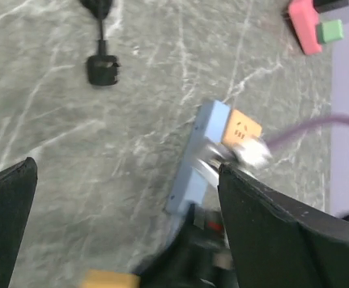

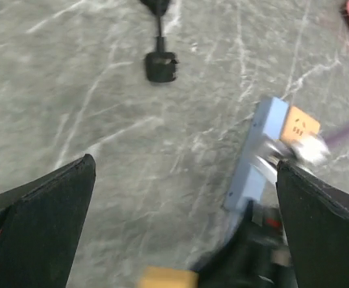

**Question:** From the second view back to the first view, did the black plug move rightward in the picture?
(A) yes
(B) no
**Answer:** (B) no

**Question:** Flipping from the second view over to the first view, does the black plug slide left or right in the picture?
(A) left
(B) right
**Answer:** (A) left

